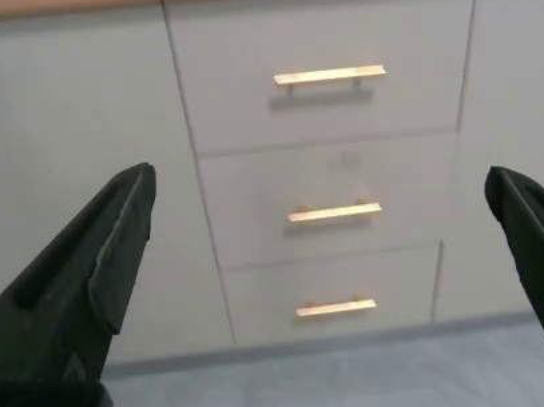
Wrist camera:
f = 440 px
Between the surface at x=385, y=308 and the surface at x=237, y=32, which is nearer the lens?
the surface at x=237, y=32
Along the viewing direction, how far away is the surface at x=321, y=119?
about 61.0 cm
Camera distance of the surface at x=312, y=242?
about 72.5 cm
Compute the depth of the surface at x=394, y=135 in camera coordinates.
about 62.8 cm
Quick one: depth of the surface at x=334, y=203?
about 68.6 cm
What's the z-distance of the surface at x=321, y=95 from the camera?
about 59.1 cm
